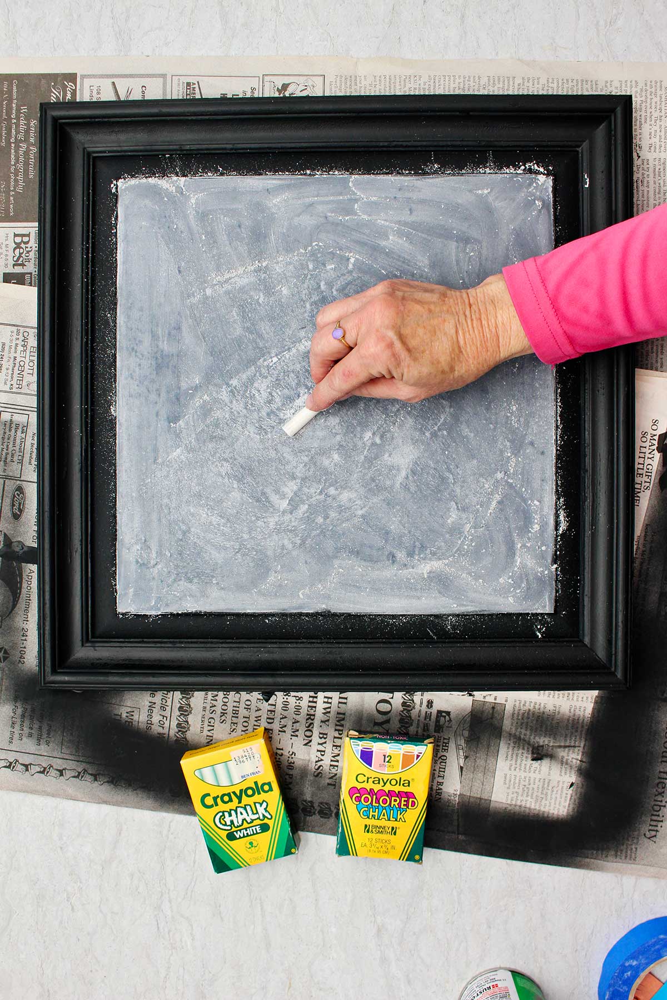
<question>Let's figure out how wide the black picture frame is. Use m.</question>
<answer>0.412</answer>
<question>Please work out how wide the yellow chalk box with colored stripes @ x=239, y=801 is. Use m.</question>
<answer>0.061</answer>
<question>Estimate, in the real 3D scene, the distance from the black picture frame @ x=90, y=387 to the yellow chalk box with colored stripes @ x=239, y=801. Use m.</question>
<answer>0.309</answer>
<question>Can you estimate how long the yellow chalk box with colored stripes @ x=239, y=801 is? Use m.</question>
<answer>0.092</answer>
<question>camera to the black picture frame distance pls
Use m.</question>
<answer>0.475</answer>
